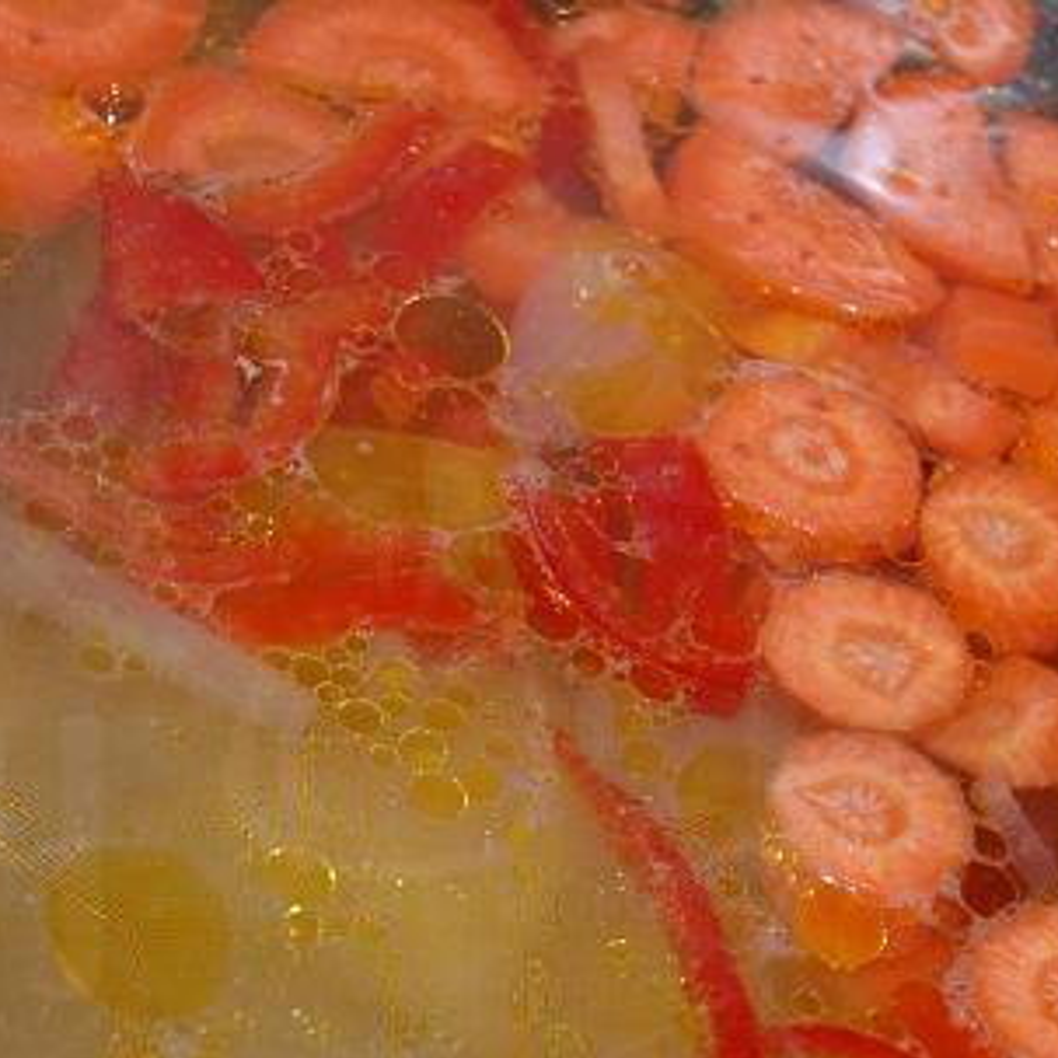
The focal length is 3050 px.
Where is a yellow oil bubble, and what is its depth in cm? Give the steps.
Location: (137, 934)
Opposite edges: (57, 878), (218, 986)
Size in the image = √((218 − 57)² + (986 − 878)²) = 194 px
True size ≈ 1.8 cm
Depth = focal length × true size / size in the image = 3050 × 1.8 / 194 = 28.3 cm
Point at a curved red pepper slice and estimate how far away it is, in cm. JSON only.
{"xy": [703, 986], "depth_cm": 29.7}
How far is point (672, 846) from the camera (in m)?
0.306
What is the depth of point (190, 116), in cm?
34.6
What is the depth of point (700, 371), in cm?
34.5
